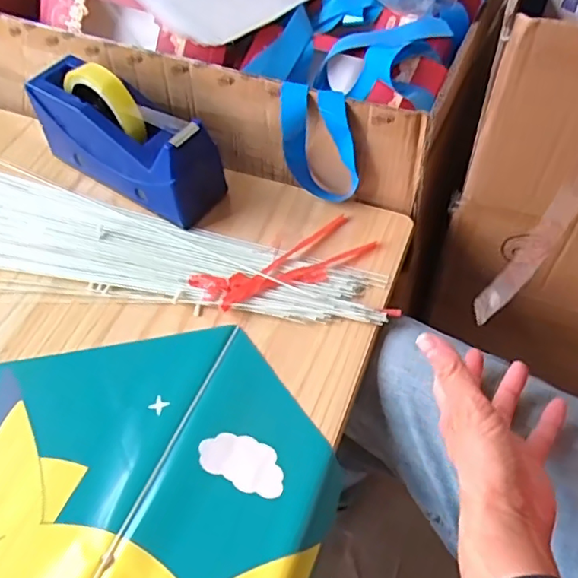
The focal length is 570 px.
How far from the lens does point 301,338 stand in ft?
1.63

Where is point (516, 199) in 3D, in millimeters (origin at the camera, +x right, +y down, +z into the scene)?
(218, -86, 549)

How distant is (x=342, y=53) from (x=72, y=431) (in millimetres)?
440

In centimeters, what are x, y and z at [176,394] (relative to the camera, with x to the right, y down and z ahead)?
(-9.4, 8.7, 47.4)

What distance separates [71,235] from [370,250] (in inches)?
11.74

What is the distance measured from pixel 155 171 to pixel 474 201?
31.3 centimetres

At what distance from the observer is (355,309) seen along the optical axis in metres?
0.51

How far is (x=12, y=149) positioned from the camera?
669 mm

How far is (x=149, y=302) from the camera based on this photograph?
1.727 ft

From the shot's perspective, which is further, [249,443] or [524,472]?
[249,443]

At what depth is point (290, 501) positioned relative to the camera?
424 millimetres

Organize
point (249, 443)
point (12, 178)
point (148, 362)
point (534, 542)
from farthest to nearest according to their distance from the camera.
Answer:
point (12, 178)
point (148, 362)
point (249, 443)
point (534, 542)

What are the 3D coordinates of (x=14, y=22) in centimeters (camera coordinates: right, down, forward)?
(-30.8, -29.9, 64.1)

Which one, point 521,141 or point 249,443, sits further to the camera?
point 521,141

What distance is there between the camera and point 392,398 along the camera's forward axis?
1.576 ft

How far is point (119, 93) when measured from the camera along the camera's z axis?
542mm

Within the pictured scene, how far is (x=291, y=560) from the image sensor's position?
40.1 cm

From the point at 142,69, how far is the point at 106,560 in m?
0.47

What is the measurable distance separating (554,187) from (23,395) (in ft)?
1.65

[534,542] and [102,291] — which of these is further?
[102,291]

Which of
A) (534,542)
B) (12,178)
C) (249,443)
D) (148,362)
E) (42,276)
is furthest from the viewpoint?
(12,178)

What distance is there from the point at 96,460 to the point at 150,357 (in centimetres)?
9.4

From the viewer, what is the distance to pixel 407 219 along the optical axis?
1.879ft
